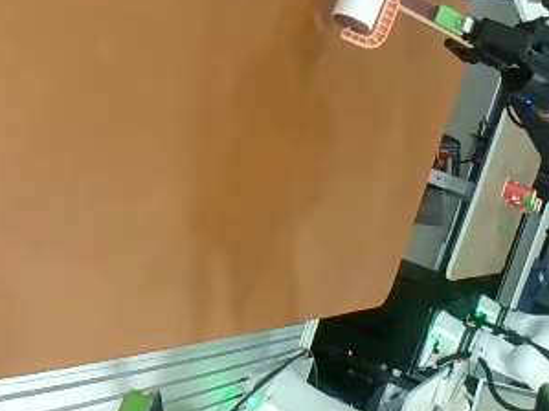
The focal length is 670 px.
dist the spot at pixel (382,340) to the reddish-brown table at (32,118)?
70.0 inches
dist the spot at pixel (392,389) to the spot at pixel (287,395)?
55.4 inches
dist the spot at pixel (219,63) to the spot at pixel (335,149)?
12.3 inches
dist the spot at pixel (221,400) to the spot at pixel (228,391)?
0.9 inches
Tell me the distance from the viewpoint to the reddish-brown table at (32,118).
17.0 inches
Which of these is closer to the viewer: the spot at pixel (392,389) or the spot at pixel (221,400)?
the spot at pixel (221,400)
